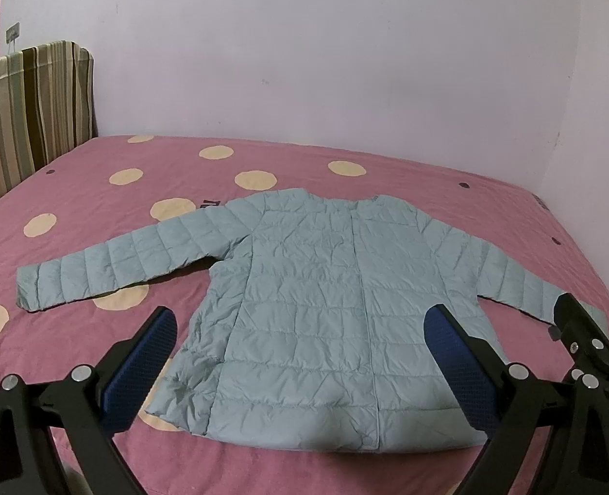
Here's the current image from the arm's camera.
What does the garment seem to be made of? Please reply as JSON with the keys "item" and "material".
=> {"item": "garment", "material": "quilted synthetic fabric"}
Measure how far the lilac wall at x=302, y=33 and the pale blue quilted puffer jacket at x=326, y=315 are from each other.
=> about 31.1 inches
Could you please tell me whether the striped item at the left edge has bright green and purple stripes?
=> No, its stripes are brown and beige.
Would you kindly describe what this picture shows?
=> A pale blue quilted jacket lies spread out with its sleeves extended on a pink sheet with cream spots, with black gripper arms in the foreground and a pale lilac wall behind.
